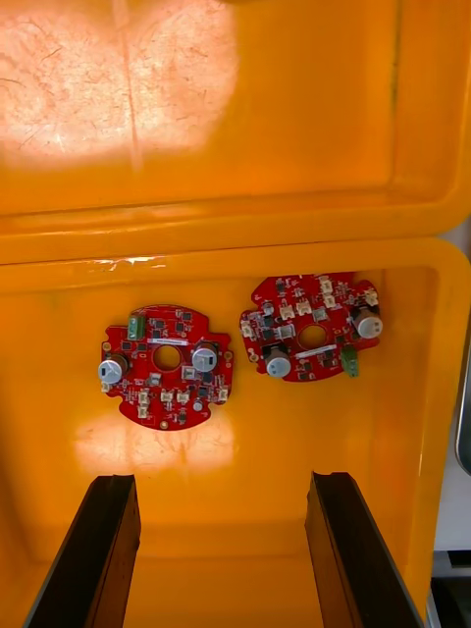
Input: Is the breadth of the spare circuit boards smaller than 1.8 inches?
(A) No (B) Yes
Output: (A)
Input: the depth at the spare circuit boards?
(A) 5.8 inches (B) 10.7 inches
Output: (B)
